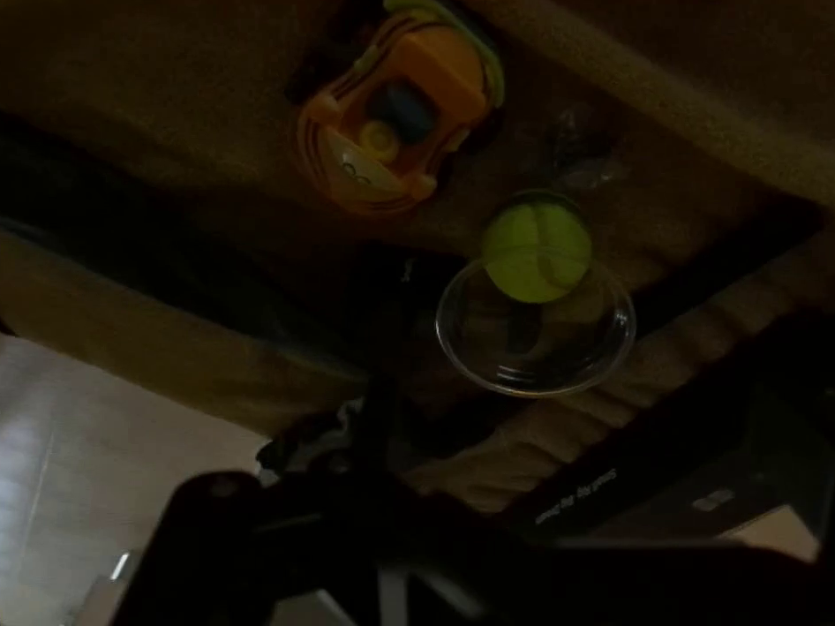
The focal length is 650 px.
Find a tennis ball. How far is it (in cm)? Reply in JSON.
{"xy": [537, 247], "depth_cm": 34.9}
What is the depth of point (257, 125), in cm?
36.4
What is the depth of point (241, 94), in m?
0.351
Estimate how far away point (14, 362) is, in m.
1.678
